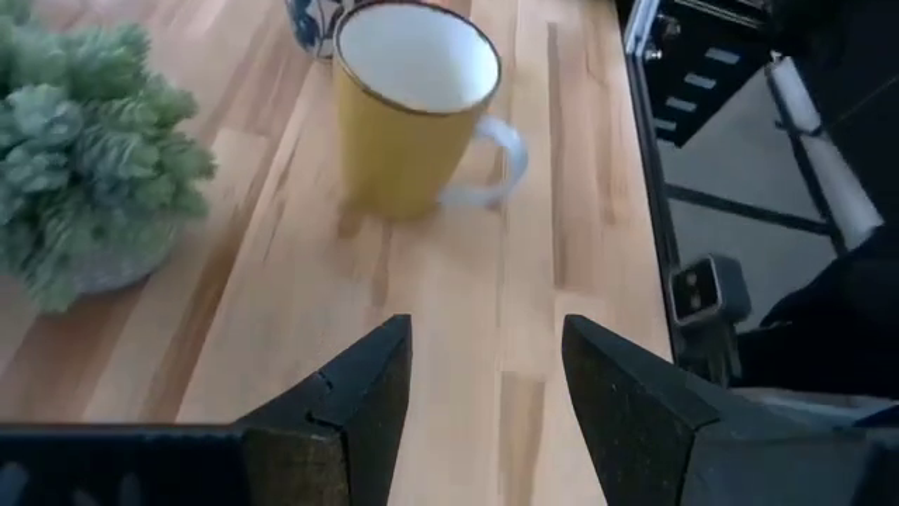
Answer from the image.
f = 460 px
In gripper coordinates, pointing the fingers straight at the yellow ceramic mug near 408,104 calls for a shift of 3.4 cm to the left and 4.9 cm up.
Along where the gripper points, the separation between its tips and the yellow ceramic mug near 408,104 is 15.0 cm.
